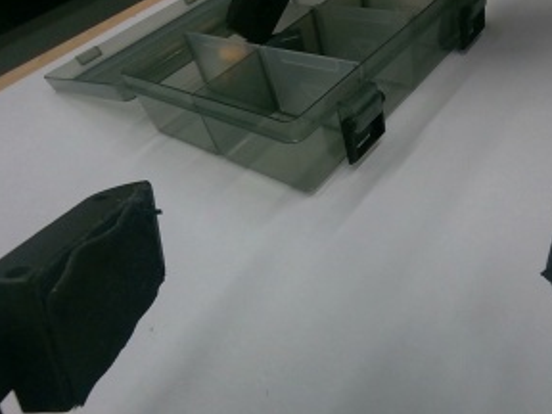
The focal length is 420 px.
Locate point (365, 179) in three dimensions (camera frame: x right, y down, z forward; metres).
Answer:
(0.042, -0.013, 0.194)

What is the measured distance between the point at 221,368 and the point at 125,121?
19.9 centimetres

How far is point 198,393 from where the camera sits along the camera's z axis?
14.4 centimetres

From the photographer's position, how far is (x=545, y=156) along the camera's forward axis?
17.4cm

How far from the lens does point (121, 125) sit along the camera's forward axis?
0.289 metres

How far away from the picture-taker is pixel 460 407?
11.6 cm

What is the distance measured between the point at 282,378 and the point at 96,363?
0.079 metres

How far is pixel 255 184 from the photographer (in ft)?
0.694

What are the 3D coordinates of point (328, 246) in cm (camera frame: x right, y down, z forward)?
(2.2, 1.6, 17.2)

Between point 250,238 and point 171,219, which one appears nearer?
point 250,238

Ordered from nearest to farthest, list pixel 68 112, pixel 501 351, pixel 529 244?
pixel 501 351 → pixel 529 244 → pixel 68 112

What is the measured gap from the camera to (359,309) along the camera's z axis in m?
0.148

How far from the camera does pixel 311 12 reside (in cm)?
24.1

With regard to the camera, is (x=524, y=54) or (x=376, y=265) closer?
(x=376, y=265)

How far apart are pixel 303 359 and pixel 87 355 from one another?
85 mm

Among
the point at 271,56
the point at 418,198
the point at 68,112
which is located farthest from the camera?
the point at 68,112

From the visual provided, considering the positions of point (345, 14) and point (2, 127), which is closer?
point (345, 14)

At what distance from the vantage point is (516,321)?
129 mm

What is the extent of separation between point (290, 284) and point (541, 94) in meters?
0.166

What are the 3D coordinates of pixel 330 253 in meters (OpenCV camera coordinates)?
(0.023, 0.019, 0.170)

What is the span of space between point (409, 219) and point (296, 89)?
0.097 m

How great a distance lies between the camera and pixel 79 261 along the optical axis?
0.071 metres

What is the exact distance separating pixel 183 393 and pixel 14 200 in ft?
0.577
